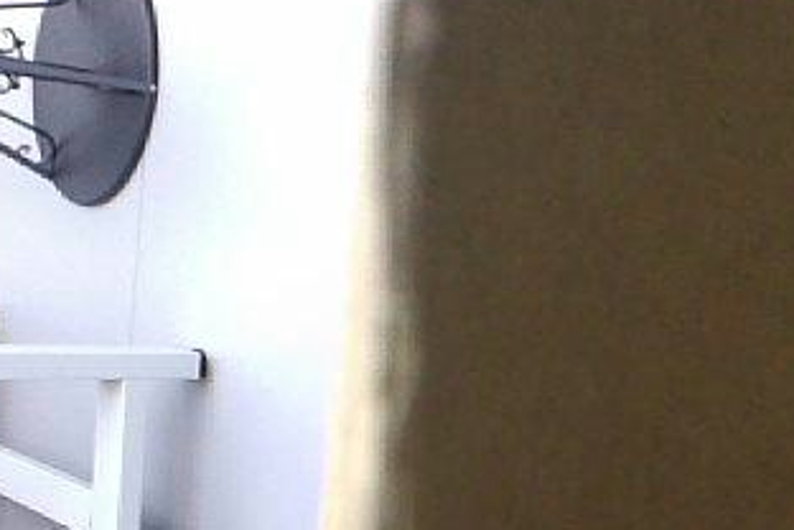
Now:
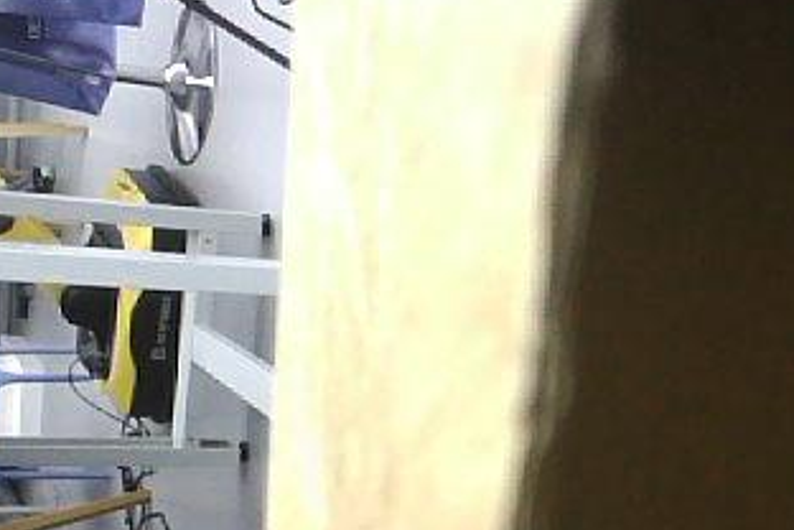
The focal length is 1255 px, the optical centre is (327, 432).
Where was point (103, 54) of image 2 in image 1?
out of view
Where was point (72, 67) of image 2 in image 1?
out of view
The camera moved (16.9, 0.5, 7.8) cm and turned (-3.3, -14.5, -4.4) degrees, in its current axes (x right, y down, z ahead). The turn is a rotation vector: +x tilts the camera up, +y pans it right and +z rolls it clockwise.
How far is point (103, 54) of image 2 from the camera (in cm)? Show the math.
Match in image 1: out of view, so can't triangulate
Estimated depth ~ 281.9 cm
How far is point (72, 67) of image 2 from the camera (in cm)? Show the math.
Match in image 1: out of view, so can't triangulate
Estimated depth ~ 279.9 cm
